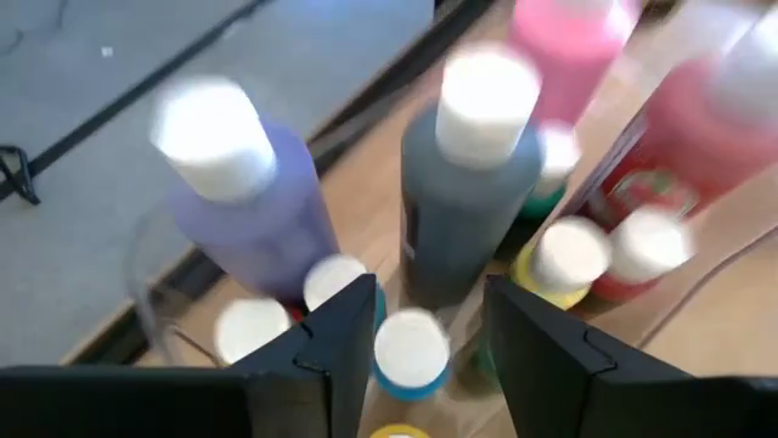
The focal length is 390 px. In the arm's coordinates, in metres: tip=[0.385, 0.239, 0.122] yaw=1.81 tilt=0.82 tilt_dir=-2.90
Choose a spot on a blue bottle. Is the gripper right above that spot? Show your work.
Blue bottle: pixel (409, 353)
Spot straight below the gripper: (421, 322)
Error right in the image: about -0.005 m
Error up in the image: about -0.011 m
Image right, in the arm's axes = (cos(yaw), sin(yaw)) = (cos(1.81), sin(1.81)) = (-0.237, 0.972)
Image up, in the arm's axes = (-sin(yaw), cos(yaw)) = (-0.972, -0.237)
Move = error right * image right + error up * image up = -0.005 * (-0.237, 0.972) + (-0.011) * (-0.972, -0.237) = (0.012, -0.002) m
New position = tip + move = (0.385, 0.239) + (0.012, -0.002) = (0.397, 0.237) m
Length of the move = sqrt(0.012^2 + (-0.002)^2) = 0.012 m
Lined up (within 0.02 m)? 0.012 < 0.02, so yes
